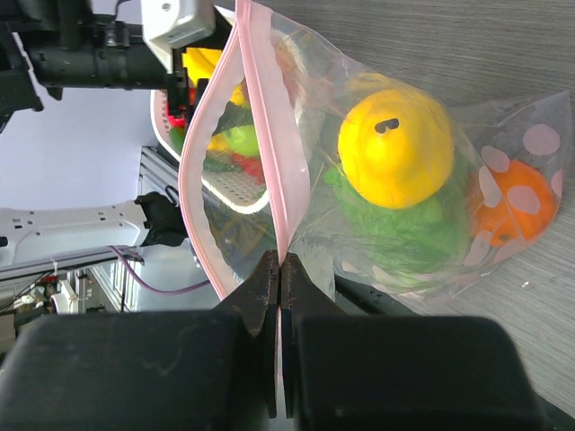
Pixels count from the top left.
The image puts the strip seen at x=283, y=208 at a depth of 11.9 centimetres.
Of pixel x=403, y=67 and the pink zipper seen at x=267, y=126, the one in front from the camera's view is the pink zipper seen at x=267, y=126.
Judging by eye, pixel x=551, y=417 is 34.0 centimetres from the camera.
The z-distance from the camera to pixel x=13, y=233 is 44.8 centimetres.
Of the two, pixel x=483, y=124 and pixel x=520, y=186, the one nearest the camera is pixel x=520, y=186.
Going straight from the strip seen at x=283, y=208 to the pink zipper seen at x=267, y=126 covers 3.0 centimetres.
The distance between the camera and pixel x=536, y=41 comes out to 31.3 centimetres.
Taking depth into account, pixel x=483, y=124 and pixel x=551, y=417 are 29.5 centimetres apart.
